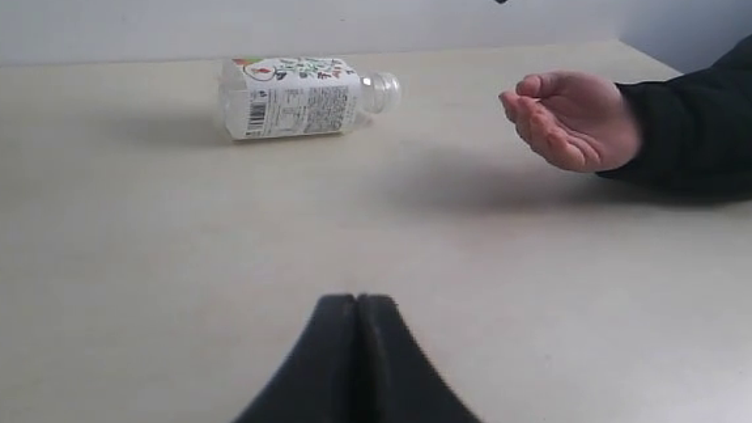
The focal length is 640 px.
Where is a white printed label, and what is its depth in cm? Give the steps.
Location: (300, 96)
Edges: (296, 58), (300, 134)
Span in the image = sqrt((300 - 296)^2 + (134 - 58)^2) = 76 px
True span: about 6.9 cm
Distance = focal length * true span / span in the image = 640 * 6.9 / 76 = 58.1 cm
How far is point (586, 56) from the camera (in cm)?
95.3
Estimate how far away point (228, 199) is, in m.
0.487
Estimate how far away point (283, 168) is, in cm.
54.1
